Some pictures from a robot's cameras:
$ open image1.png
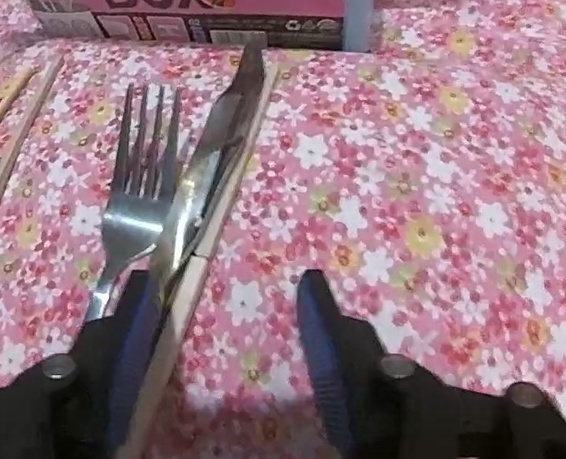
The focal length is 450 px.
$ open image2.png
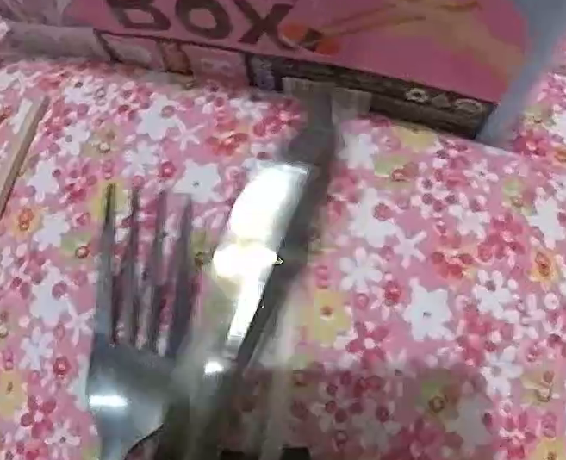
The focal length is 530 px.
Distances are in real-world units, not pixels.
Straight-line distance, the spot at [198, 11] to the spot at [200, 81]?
3.2 centimetres
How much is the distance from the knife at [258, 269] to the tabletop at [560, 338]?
8.2 centimetres
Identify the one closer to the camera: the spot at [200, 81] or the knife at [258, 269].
the knife at [258, 269]
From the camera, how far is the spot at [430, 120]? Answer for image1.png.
16.5 centimetres
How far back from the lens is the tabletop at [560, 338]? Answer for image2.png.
12.4 centimetres
